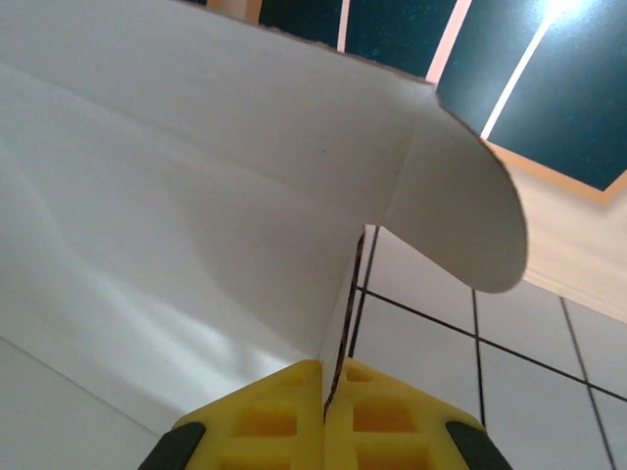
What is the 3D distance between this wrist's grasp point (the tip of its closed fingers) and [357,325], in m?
0.196

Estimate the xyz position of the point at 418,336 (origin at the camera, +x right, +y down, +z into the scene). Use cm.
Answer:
(8.1, 7.4, 29.5)

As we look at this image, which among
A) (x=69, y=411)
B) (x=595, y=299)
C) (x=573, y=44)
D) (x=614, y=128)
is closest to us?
(x=69, y=411)

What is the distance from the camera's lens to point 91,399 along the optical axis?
0.652 feet

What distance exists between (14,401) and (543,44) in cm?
37.7

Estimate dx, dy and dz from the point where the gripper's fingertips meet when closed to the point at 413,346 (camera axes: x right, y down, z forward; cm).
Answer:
(7.3, 4.5, 19.4)

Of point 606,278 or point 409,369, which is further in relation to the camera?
point 606,278

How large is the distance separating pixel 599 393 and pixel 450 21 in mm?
312

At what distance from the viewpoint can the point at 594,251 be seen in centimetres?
34.6

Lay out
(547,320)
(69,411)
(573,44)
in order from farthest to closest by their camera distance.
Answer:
(547,320), (573,44), (69,411)

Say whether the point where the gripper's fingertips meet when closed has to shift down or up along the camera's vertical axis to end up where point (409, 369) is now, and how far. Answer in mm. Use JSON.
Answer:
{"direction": "down", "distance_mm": 58}

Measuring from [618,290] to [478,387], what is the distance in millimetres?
200

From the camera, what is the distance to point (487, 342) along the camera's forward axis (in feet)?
1.031

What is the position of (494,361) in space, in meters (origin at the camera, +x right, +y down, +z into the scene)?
(0.141, 0.096, 0.300)

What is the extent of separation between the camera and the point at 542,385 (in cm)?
29.9

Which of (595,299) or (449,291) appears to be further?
(595,299)

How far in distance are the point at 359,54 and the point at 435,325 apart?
0.220 metres

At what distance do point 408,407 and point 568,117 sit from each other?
30.1 centimetres

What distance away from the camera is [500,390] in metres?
0.283

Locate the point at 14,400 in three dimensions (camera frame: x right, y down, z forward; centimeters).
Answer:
(-14.7, 8.0, 18.9)

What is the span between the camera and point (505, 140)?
0.306 metres

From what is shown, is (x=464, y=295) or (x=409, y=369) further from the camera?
(x=464, y=295)

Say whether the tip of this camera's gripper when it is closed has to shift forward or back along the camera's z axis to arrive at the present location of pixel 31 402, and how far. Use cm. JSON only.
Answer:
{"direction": "forward", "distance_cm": 9.7}

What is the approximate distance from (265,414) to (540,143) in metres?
0.315

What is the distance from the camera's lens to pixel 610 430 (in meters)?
0.289

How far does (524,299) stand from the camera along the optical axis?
0.365m

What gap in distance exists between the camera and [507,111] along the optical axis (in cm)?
29.2
